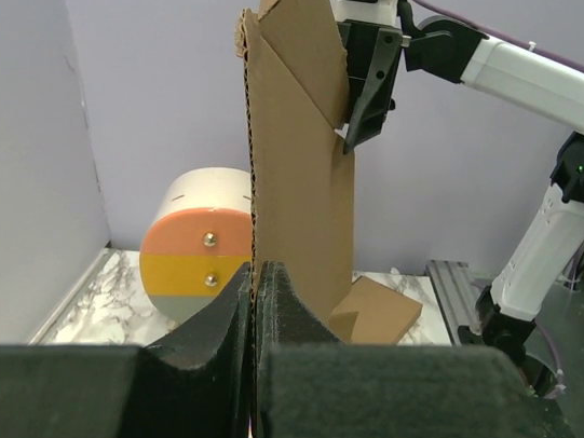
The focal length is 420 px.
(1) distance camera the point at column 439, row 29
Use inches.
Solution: 17.7 in
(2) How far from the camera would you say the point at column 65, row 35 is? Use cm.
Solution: 75.6 cm
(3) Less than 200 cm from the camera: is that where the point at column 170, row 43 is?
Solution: yep
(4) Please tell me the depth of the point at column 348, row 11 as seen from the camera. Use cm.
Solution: 40.9 cm
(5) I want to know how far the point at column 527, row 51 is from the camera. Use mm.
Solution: 450 mm
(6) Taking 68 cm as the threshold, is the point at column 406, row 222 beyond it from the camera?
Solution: yep
